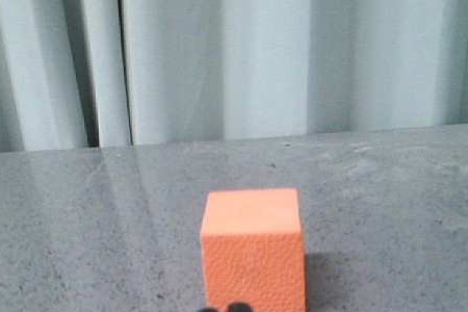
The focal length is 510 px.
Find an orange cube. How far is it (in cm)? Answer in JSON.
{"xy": [252, 239], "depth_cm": 28.9}
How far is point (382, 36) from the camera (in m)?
0.611
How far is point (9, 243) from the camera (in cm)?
43.6
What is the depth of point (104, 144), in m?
0.676
